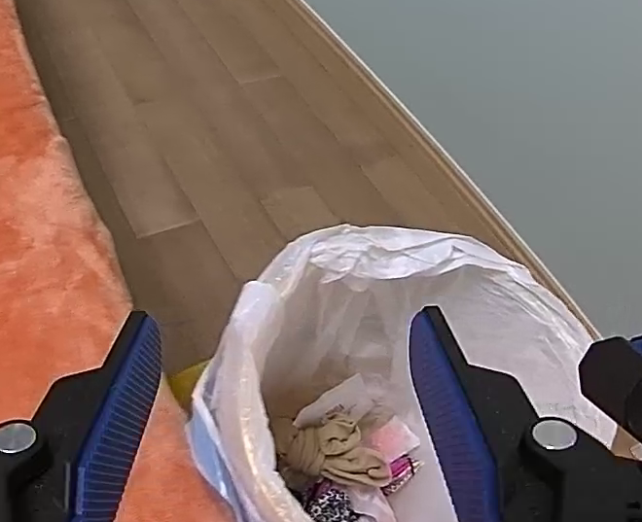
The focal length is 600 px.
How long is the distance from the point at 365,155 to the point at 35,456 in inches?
46.90

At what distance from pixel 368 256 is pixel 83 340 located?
0.613ft

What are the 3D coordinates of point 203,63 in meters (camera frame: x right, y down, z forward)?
(-0.259, -0.434, 1.258)

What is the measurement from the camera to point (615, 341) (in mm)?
144

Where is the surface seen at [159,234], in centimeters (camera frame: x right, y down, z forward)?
(-27.0, -4.0, 97.8)

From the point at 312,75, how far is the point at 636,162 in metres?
0.764

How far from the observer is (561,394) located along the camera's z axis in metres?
0.404

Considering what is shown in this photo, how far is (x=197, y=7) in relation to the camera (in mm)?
1371

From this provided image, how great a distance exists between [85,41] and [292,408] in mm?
1056

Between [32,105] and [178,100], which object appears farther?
[178,100]

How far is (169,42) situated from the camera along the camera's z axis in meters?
1.268

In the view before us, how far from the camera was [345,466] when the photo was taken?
47.8cm

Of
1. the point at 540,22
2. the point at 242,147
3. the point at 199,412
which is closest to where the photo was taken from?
the point at 199,412

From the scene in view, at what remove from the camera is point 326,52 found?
134.7 centimetres

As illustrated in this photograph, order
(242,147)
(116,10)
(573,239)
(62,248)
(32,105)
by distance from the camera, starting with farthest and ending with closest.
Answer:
(116,10), (242,147), (573,239), (32,105), (62,248)

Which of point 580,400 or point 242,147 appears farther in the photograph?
point 242,147

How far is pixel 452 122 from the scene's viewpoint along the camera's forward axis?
1155 millimetres

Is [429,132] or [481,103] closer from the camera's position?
[481,103]

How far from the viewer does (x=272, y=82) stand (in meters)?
1.284

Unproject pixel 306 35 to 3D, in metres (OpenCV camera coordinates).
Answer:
(-0.031, -0.544, 1.380)

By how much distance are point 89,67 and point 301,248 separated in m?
0.999

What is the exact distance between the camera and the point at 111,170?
3.344 feet

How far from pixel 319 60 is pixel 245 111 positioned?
0.277 meters
